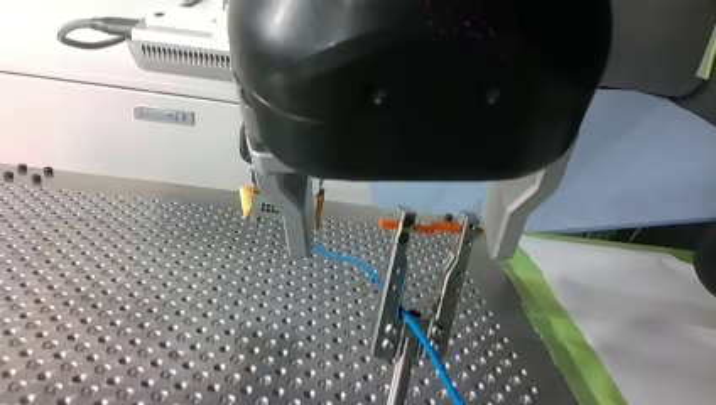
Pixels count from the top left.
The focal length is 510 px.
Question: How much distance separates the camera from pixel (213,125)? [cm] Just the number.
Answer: 108.2

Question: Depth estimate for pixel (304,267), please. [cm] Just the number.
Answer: 49.2

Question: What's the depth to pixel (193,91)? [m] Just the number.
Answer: 1.053

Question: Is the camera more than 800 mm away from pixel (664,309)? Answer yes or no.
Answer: no

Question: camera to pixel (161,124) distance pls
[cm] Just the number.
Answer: 106.8

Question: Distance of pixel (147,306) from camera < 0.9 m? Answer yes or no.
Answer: yes

